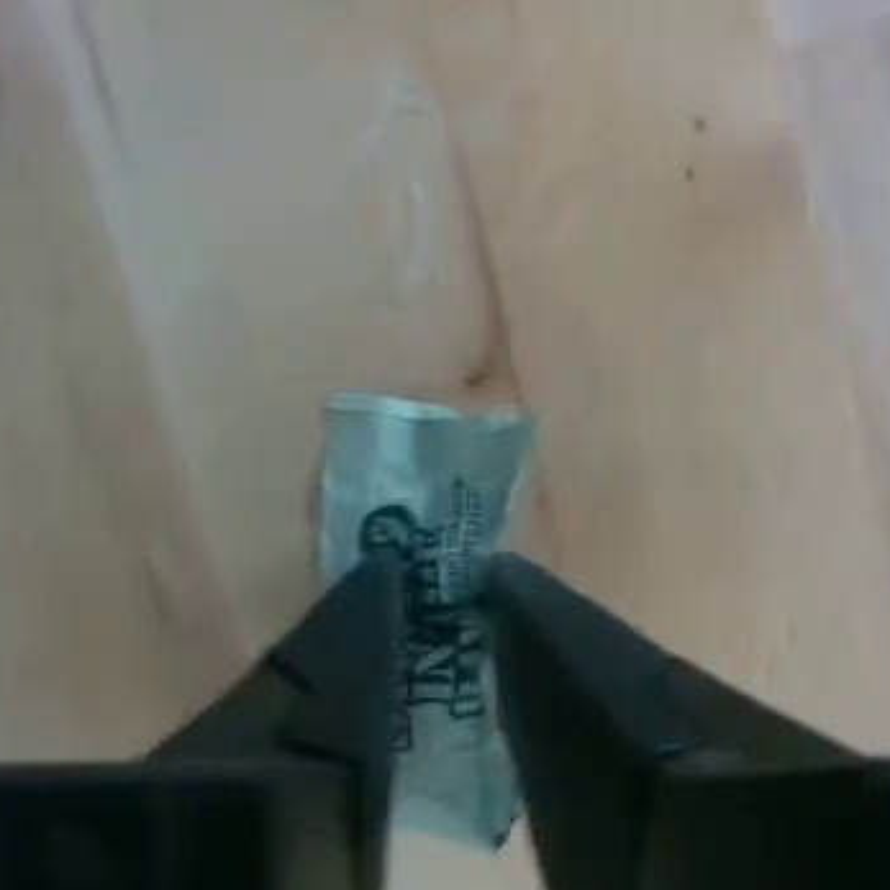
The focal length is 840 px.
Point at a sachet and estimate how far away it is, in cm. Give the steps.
Position in the image: (427, 588)
Endpoints: (417, 828), (426, 405)
Size in the image = √((426 − 417)² + (828 − 405)²) = 423 px
Physical size ≈ 5.2 cm
Distance from the camera = focal length × physical size ÷ size in the image = 840 × 5.2 ÷ 423 = 10.3 cm
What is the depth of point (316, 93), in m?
0.101
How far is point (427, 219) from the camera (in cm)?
10.3
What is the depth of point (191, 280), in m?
0.102
